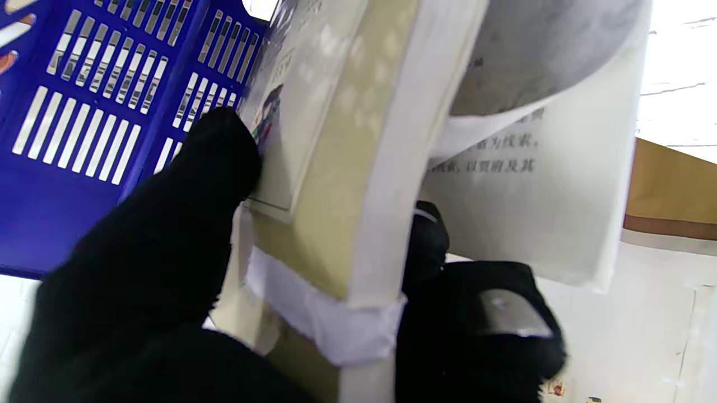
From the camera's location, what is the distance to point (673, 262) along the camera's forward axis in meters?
0.508

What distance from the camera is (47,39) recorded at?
0.619 ft

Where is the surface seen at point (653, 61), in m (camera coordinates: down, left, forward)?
(-0.122, -0.251, 0.244)

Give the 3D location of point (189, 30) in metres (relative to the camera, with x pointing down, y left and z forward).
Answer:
(-0.133, 0.115, 0.222)

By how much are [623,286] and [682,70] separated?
1.432 ft

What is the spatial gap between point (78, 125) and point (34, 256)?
0.301ft

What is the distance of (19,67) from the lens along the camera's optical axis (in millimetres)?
180

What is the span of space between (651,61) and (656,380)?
53.7 cm

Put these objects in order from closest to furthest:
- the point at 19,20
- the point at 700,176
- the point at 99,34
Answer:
the point at 19,20 → the point at 99,34 → the point at 700,176

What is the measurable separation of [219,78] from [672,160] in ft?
2.320

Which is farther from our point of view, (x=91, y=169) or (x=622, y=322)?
(x=622, y=322)

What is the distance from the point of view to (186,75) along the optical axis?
22.9 centimetres

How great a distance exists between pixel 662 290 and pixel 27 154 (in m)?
0.827

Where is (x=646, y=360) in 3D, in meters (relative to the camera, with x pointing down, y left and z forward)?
(0.249, -0.504, 0.502)

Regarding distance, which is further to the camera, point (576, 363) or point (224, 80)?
point (576, 363)

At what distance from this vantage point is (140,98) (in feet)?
0.729

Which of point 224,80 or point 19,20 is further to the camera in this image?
point 224,80

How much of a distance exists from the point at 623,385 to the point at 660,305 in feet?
0.487

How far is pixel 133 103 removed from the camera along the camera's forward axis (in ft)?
0.723

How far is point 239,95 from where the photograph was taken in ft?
0.838

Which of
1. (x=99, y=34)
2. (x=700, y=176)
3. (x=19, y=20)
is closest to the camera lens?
(x=19, y=20)

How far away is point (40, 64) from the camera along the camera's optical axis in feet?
0.620

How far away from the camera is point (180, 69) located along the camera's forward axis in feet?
0.738
